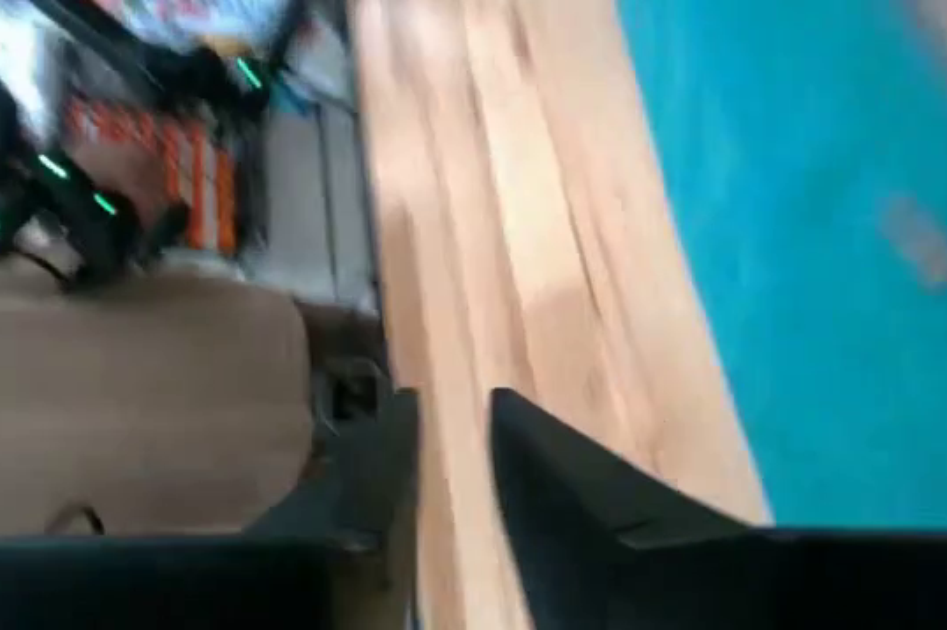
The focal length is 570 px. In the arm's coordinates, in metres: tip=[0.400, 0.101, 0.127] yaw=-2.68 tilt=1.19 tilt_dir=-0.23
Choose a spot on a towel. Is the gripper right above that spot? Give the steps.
Towel: pixel (798, 229)
Going straight down, the gripper lands at: (825, 438)
Offset right in the picture: about 0.006 m (measured in the arm's xy plane; from this camera angle, the point appears left of the landing spot)
Offset up in the picture: about 0.063 m
Picture right, in the arm's axes = (cos(yaw), sin(yaw)) = (cos(-2.68), sin(-2.68)) = (-0.895, -0.445)
Picture up, in the arm's axes = (-sin(yaw), cos(yaw)) = (0.445, -0.895)
Move = offset right * picture right + offset up * picture up = 0.006 * (-0.895, -0.445) + 0.063 * (0.445, -0.895) = (0.023, -0.059) m
New position = tip + move = (0.400, 0.101) + (0.023, -0.059) = (0.423, 0.042) m
Distance to move = sqrt(0.023^2 + (-0.059)^2) = 0.063 m
Lined up (within 0.02 m)? 0.063 >= 0.02, so no
